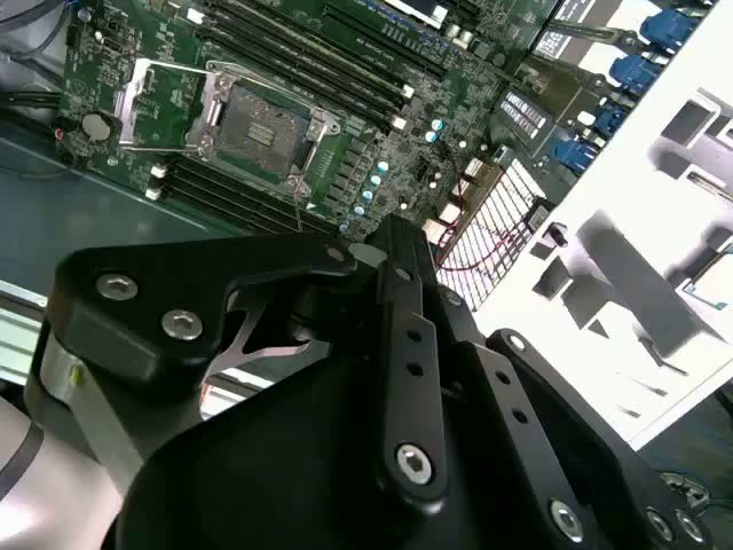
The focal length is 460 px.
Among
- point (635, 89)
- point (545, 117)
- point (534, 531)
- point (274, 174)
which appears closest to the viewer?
point (534, 531)

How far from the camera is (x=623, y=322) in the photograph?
0.44 meters

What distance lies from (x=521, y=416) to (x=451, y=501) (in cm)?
2.5

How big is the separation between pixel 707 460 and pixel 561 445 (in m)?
2.25

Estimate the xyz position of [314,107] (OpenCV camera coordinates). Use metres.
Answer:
(-0.037, -0.119, 0.327)

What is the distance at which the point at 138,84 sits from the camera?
0.900 feet

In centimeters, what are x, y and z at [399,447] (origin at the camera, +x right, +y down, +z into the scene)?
(0.5, 2.6, 6.7)

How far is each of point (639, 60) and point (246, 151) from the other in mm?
257

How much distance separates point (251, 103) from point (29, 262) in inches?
6.92

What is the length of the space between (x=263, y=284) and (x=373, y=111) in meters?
0.26

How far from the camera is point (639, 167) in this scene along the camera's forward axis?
0.36 metres

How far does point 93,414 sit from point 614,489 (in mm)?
94

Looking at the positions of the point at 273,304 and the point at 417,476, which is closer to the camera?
the point at 417,476

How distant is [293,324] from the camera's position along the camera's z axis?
110 mm

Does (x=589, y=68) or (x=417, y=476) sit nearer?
(x=417, y=476)

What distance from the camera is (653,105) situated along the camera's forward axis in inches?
7.01

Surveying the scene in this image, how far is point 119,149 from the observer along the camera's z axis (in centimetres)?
35.1

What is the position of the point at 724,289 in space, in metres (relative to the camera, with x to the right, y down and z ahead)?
(0.316, 0.016, 0.394)

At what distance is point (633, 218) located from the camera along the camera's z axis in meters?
0.38

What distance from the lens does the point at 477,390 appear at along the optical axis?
9.3 cm

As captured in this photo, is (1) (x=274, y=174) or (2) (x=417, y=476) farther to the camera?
(1) (x=274, y=174)

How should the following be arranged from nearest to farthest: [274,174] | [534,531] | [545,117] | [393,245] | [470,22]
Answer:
[534,531] → [393,245] → [545,117] → [470,22] → [274,174]

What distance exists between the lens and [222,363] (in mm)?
97
